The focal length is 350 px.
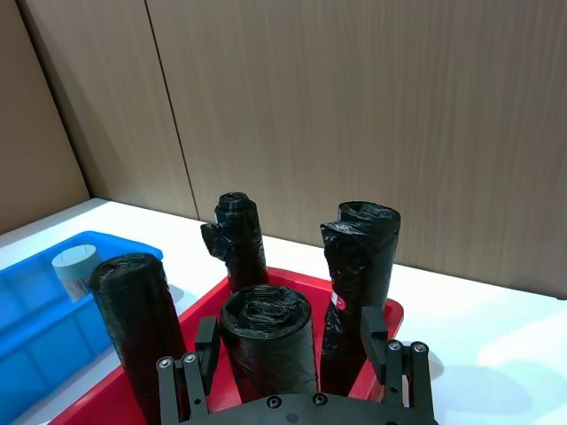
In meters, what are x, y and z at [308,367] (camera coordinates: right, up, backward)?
(0.014, -0.078, -0.175)

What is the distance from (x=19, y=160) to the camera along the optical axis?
75.6 cm

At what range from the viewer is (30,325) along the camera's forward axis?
0.445 m

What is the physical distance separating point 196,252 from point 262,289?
16.44 inches

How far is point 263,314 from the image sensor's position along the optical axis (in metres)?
0.169

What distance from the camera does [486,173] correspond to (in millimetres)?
369

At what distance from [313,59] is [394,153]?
15.3 cm

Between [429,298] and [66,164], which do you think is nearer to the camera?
[429,298]

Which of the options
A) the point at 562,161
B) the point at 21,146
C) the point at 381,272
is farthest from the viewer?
the point at 21,146

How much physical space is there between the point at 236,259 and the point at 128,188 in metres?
0.580

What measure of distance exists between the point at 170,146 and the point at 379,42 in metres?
0.425

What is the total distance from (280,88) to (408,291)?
31.2 centimetres

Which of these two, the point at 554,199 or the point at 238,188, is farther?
the point at 238,188

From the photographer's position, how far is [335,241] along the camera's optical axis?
25.4 centimetres

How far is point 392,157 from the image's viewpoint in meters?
0.421

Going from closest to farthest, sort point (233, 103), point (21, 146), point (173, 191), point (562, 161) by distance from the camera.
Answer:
1. point (562, 161)
2. point (233, 103)
3. point (173, 191)
4. point (21, 146)

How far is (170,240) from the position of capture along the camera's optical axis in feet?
2.078

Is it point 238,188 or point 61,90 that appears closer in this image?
point 238,188

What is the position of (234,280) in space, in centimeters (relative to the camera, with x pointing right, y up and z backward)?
(-4.5, -6.4, -33.3)

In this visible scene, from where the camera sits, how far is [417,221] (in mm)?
438

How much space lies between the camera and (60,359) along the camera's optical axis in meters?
0.347

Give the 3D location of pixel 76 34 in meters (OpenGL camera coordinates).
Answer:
(-0.396, 0.346, -0.667)

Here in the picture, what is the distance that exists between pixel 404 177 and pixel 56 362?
0.428 metres
